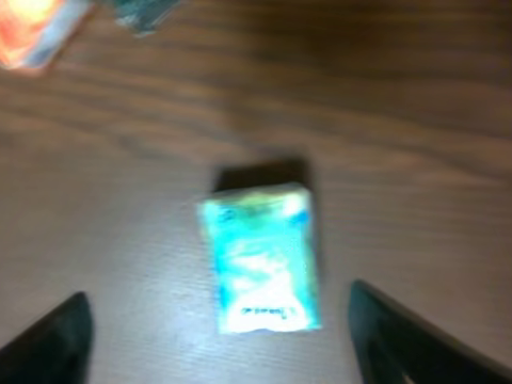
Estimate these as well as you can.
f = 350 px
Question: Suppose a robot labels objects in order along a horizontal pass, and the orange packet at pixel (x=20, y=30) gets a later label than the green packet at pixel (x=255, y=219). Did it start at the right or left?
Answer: right

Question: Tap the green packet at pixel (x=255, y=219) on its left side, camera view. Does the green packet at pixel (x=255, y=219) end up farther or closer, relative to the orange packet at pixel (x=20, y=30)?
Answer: farther

